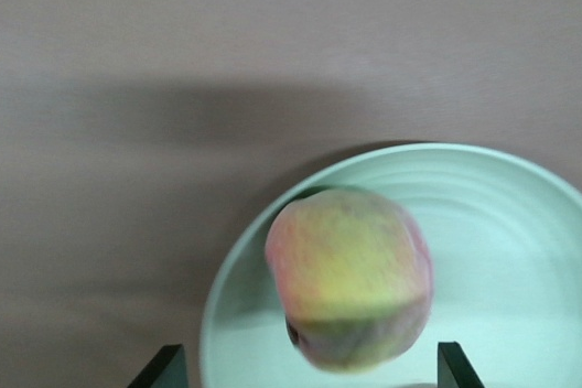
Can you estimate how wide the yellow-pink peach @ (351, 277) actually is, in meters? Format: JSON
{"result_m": 0.067}
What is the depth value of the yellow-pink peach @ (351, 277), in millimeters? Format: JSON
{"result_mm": 157}
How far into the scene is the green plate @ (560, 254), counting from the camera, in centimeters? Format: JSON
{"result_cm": 22.8}
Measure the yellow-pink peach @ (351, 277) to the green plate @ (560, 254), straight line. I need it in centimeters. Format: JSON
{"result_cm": 13.4}
